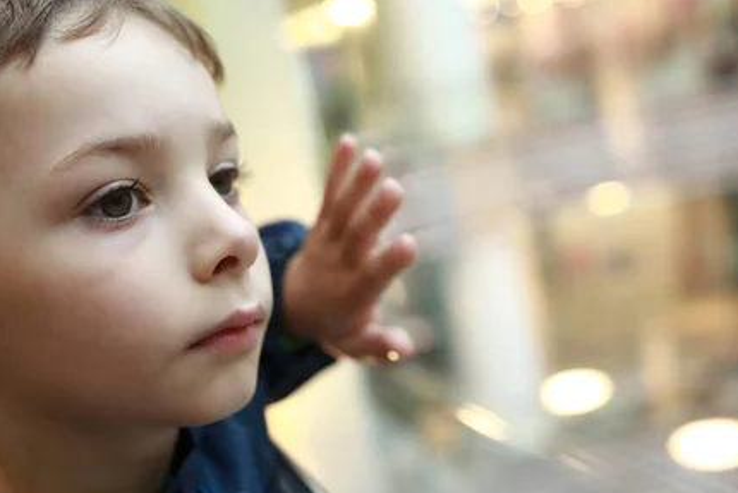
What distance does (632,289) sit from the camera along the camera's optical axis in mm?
1788

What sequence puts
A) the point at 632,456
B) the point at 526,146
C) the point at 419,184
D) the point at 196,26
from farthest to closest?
the point at 526,146
the point at 419,184
the point at 632,456
the point at 196,26

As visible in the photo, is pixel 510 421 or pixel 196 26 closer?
pixel 196 26

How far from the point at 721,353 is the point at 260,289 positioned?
1.16 m

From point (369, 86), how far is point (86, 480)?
121cm

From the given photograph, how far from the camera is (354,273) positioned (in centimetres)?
55

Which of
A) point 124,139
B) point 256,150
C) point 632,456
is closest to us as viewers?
point 124,139

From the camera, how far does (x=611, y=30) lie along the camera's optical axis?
3.02 meters

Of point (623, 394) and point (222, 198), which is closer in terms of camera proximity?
point (222, 198)

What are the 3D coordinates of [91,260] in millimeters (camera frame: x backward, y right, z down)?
(-387, -110, 5)

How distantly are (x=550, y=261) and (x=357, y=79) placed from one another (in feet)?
1.80

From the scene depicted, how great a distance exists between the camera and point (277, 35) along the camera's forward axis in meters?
1.00

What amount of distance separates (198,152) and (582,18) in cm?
277

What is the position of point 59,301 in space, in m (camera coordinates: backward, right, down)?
(-0.39, -0.12, 0.02)

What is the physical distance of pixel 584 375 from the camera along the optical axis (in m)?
1.44

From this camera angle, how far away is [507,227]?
192 cm

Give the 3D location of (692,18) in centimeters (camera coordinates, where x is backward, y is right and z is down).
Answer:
(-286, 93, -66)

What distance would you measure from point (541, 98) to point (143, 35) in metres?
2.61

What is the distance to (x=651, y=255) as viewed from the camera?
6.24 ft

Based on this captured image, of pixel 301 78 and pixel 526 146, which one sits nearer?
pixel 301 78

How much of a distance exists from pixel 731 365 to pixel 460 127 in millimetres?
879

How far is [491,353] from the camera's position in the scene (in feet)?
4.61

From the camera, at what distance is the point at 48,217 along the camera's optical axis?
1.27 feet
